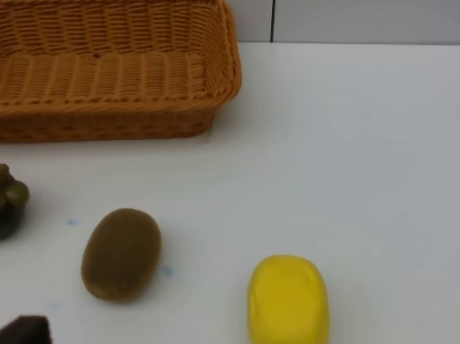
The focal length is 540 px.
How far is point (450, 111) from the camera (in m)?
0.598
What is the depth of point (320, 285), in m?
0.379
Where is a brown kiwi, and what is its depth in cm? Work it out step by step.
Position in the image: (124, 246)
Edge pixels: (87, 246), (156, 263)
Span in pixels = √((156 − 87)² + (263 − 246)²) = 71 px
Physical span ≈ 5.4 cm
Distance from the camera = focal length × physical span ÷ span in pixels = 540 × 5.4 ÷ 71 = 41.1 cm
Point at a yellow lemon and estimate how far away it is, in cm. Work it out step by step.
Position in the image: (289, 323)
Edge pixels: (248, 315), (328, 315)
Span in pixels = 328 − 248 = 80 px
Physical span ≈ 5.4 cm
Distance from the camera = focal length × physical span ÷ span in pixels = 540 × 5.4 ÷ 80 = 36.5 cm
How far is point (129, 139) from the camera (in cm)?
55.3
